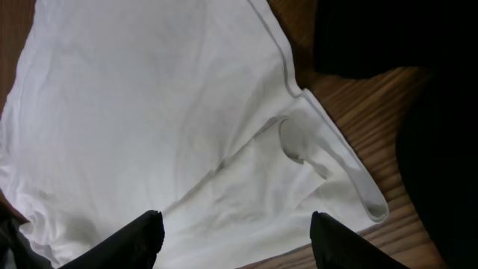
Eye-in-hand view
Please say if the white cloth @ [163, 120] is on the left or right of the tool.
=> left
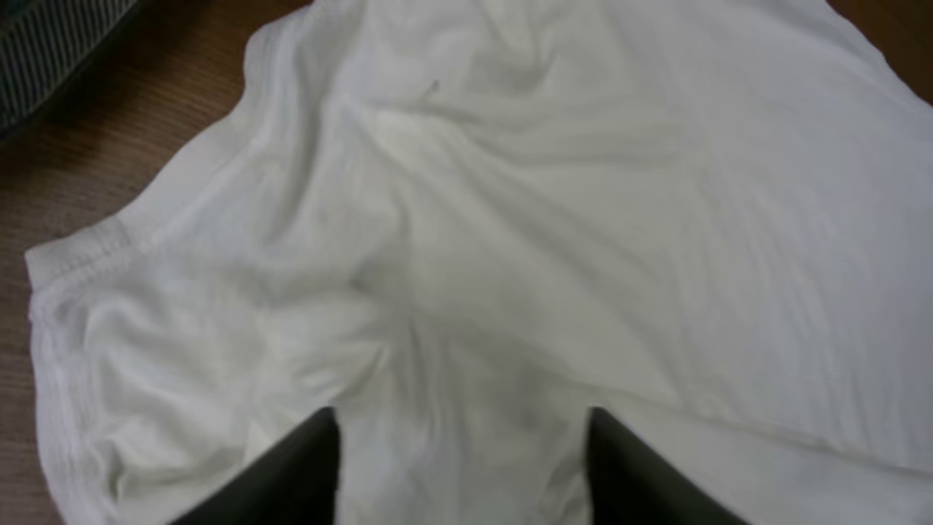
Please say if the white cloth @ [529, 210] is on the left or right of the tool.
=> right
